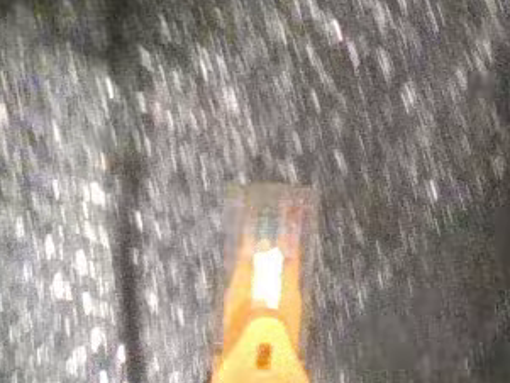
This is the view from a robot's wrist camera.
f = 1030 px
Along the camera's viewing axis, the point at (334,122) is 25 centimeters out.
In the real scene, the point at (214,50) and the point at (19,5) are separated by 4 centimeters, point to point.
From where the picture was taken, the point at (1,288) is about 26 centimeters away.
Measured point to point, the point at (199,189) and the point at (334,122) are 4 centimeters apart.
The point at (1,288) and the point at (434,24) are 12 centimeters apart.
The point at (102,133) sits 24 centimeters from the camera.
